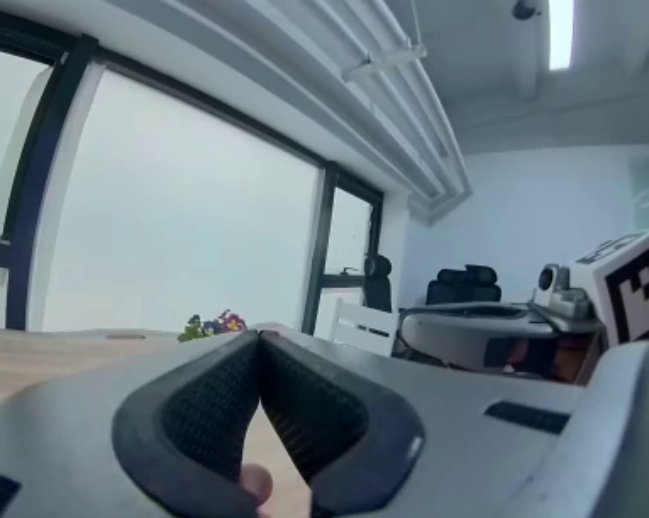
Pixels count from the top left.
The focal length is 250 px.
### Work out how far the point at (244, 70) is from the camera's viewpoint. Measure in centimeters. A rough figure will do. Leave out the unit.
84

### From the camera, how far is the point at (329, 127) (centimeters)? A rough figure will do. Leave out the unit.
135

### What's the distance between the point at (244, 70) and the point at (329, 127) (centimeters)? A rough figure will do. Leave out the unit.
62

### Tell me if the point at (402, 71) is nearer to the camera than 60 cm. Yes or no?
no

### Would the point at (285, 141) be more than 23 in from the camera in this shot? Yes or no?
yes

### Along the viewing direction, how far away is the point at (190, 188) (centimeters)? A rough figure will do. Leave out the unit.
107

